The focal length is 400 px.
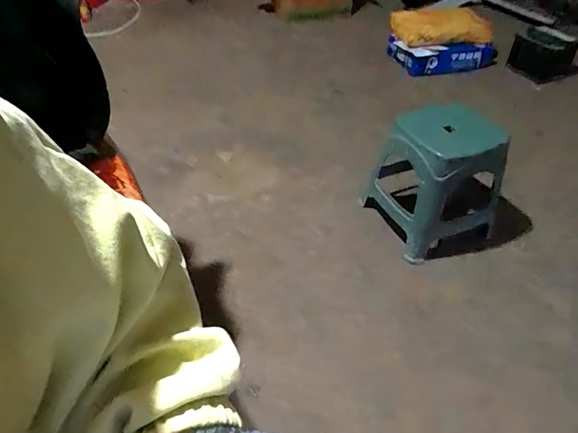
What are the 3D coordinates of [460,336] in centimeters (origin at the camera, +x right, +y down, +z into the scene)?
(42.4, 29.7, 100.3)

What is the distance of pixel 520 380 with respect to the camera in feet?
3.072

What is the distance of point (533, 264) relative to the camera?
1131 mm

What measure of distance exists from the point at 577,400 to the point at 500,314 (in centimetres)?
23.6

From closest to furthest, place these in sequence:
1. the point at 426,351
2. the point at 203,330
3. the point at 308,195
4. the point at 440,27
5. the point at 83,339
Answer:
1. the point at 83,339
2. the point at 203,330
3. the point at 426,351
4. the point at 308,195
5. the point at 440,27

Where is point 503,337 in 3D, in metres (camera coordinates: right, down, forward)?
(0.536, 0.303, 1.010)

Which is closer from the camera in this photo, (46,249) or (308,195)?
(46,249)

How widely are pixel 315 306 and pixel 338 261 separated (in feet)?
0.496

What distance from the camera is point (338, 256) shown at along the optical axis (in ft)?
3.804

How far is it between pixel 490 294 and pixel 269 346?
60.9cm

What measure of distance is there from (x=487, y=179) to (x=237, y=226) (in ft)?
2.426

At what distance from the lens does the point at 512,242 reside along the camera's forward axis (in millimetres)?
1149

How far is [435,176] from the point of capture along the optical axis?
101.5 centimetres

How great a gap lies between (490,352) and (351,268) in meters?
0.394

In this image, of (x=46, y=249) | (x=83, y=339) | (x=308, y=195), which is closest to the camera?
(x=46, y=249)

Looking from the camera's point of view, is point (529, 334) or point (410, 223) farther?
point (410, 223)

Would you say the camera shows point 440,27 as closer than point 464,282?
No

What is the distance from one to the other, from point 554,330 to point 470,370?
26.4cm

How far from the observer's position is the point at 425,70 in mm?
1933

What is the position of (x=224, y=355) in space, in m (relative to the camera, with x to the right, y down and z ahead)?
(-0.049, 0.106, 0.309)

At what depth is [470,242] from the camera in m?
1.143

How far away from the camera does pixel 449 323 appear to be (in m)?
1.018

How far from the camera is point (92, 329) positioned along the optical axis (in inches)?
9.93
